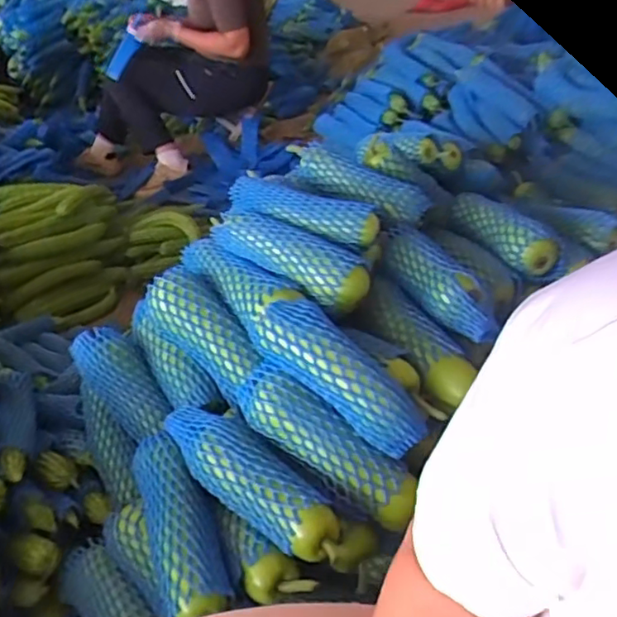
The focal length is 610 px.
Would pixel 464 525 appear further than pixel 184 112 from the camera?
No

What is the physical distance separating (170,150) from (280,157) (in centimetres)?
36.9

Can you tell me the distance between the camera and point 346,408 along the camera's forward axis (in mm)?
664

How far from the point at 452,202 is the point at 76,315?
909 millimetres

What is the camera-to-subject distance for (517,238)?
825 mm

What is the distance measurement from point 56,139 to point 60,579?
1.858 meters

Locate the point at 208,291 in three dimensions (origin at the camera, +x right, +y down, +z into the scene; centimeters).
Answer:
(-13.5, -2.3, 82.0)

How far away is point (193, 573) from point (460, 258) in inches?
20.51

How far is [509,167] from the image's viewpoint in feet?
4.075

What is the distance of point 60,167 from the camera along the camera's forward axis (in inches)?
76.48

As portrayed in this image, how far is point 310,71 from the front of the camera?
102.17 inches

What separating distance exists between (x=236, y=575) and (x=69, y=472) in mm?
318

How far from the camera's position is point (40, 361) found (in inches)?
44.20

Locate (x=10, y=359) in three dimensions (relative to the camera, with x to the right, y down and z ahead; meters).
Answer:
(-0.532, 0.091, 1.087)

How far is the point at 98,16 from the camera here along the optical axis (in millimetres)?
2459

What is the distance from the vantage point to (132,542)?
70.9 cm

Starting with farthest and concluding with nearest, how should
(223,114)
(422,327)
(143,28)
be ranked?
1. (223,114)
2. (143,28)
3. (422,327)

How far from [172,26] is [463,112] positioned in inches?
38.90

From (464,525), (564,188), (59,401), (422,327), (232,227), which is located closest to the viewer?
(464,525)

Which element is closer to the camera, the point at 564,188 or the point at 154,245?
the point at 564,188

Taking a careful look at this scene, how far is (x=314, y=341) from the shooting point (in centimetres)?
66.9

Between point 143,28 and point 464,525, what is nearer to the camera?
point 464,525

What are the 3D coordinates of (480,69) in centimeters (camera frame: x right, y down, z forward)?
(39.6, -55.0, 139.8)
